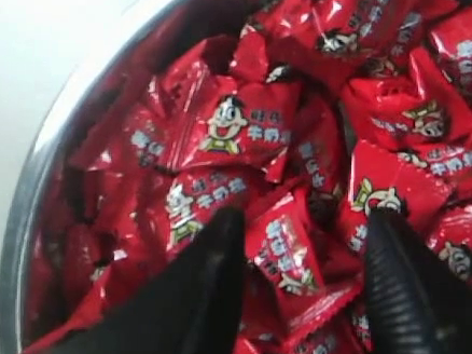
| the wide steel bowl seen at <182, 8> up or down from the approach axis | up |
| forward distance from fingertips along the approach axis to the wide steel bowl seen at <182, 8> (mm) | 53 |
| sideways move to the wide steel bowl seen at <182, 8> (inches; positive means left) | +1.4 |
